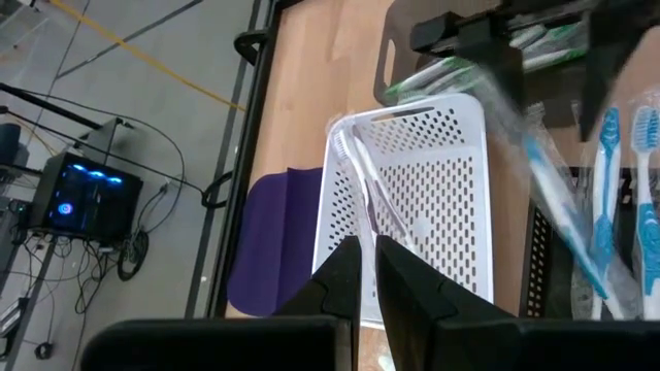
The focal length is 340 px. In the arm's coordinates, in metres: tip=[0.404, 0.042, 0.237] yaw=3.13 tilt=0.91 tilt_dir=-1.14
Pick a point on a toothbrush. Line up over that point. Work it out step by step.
Toothbrush: pixel (608, 155)
Where the gripper would land: (473, 308)
Offset right in the image ≈ 0.114 m
Offset up in the image ≈ 0.089 m
Image right, in the arm's axes = (cos(yaw), sin(yaw)) = (cos(3.13), sin(3.13)) = (-1.000, 0.012)
Image up, in the arm's axes = (-sin(yaw), cos(yaw)) = (-0.012, -1.000)
Move = offset right × image right + offset up × image up = 0.114 × (-1.000, 0.012) + 0.089 × (-0.012, -1.000) = (-0.115, -0.088) m
Goal = tip + move = (0.404, 0.042) + (-0.115, -0.088) = (0.289, -0.046) m
Distance to move = √((-0.115)² + (-0.088)²) = 0.145 m
Lined up already (within 0.02 m)? 0.145 ≥ 0.02, so no
